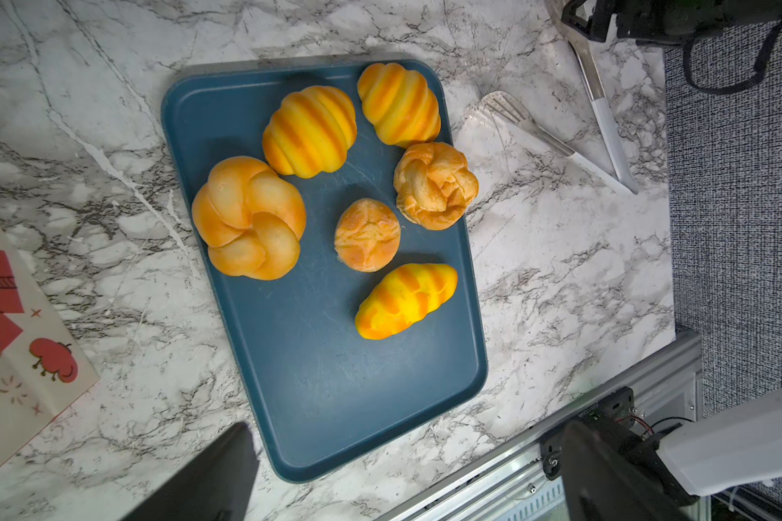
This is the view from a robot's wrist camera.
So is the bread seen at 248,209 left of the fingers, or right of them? left
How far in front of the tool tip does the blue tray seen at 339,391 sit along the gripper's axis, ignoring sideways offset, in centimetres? approx. 18.5 centimetres
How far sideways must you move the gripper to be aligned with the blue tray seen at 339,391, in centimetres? left: 6.6 centimetres
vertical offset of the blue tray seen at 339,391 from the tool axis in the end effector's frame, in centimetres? down: 18.8 centimetres
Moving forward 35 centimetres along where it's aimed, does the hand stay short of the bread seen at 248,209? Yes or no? no
